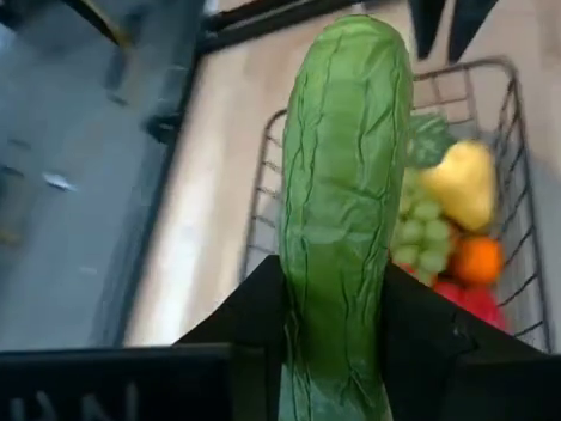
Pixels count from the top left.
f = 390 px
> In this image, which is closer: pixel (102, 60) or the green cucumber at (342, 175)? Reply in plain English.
It looks like the green cucumber at (342, 175) is nearer.
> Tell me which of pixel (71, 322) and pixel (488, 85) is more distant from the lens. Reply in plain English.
Pixel (71, 322) is more distant.
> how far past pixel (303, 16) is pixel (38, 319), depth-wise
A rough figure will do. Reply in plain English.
I'd say 1.6 m.
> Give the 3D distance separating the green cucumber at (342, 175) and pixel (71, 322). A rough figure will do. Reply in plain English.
Roughly 2.4 m.
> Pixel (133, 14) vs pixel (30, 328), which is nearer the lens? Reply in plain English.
It looks like pixel (30, 328) is nearer.
